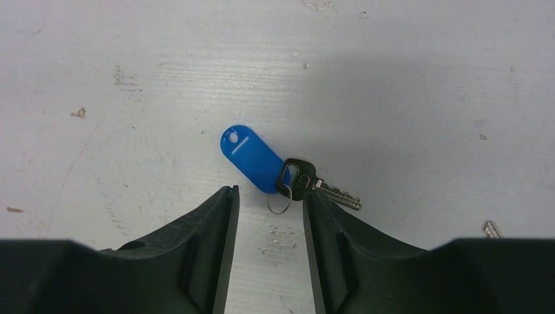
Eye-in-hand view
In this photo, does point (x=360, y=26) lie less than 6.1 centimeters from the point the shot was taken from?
nope
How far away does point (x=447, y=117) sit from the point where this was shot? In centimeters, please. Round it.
about 15 centimeters
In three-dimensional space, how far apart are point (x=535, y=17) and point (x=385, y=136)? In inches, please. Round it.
about 4 inches
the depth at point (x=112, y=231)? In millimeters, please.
about 194 millimeters
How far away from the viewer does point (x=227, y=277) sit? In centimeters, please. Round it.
about 12 centimeters
